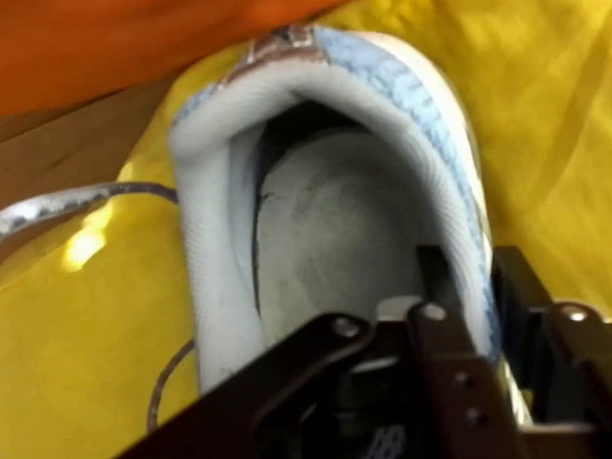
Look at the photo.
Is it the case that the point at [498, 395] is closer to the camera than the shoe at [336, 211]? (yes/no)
Yes

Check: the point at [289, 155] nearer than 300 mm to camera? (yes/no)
Yes

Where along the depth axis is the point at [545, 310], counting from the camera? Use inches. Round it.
5 in

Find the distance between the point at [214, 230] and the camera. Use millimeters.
162 mm

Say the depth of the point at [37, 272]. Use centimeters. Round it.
22 cm

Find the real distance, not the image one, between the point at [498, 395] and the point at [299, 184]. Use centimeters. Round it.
11 cm

